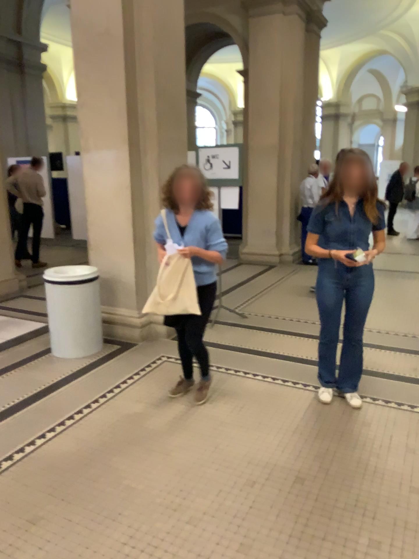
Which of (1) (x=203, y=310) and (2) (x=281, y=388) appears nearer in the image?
(1) (x=203, y=310)

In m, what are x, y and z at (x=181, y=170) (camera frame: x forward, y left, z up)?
(2.80, 0.18, 0.65)

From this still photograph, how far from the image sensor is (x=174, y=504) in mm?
2176

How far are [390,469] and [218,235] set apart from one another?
1.62 m

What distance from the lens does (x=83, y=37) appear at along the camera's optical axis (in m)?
3.94

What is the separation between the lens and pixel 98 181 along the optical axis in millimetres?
4215

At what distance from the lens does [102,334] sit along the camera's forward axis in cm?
437

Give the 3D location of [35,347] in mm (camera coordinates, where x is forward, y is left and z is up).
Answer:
(4156, 1585, -626)

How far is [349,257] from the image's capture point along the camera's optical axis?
2850 mm

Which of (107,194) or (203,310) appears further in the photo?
(107,194)

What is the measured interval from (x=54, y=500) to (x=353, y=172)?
2396 mm

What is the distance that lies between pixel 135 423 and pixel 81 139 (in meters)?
2.71

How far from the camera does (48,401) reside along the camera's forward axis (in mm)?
3176

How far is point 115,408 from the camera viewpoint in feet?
10.1

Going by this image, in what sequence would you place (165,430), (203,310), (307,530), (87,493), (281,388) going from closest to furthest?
1. (307,530)
2. (87,493)
3. (165,430)
4. (203,310)
5. (281,388)

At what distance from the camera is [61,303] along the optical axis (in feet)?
12.7

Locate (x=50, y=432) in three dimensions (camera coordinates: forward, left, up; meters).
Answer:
(2.79, 0.97, -0.94)

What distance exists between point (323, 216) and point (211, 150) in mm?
2050

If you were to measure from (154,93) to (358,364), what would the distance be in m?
2.79

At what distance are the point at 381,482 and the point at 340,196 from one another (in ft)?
5.34

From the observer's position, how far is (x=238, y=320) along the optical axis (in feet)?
15.5

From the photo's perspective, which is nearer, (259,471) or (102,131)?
(259,471)

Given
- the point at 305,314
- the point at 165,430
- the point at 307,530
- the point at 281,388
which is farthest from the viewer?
the point at 305,314
